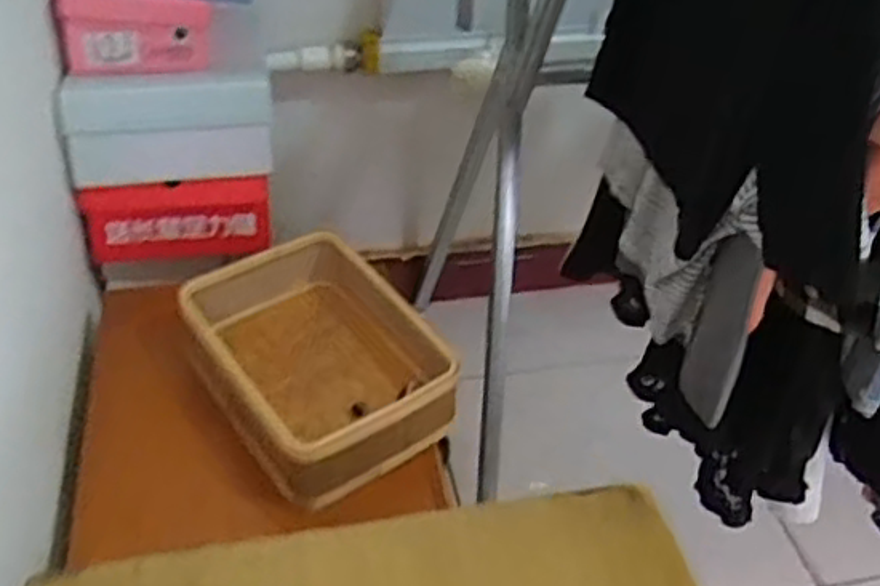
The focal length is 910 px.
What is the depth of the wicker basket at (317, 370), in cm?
99.2
